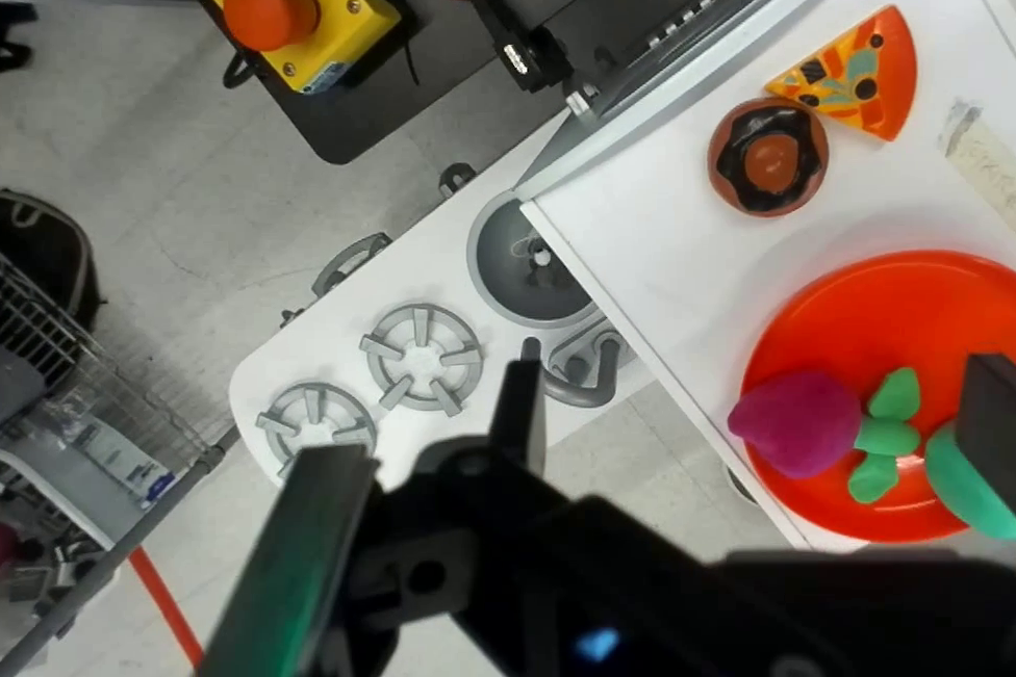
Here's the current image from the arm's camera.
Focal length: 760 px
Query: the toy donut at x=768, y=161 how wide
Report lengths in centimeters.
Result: Maybe 5.8 cm.
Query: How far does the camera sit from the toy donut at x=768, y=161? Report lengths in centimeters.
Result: Roughly 37.5 cm from the viewpoint.
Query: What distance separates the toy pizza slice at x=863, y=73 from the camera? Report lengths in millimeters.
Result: Depth: 365 mm.
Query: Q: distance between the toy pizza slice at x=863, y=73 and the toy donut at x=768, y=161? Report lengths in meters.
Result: I get 0.060 m.
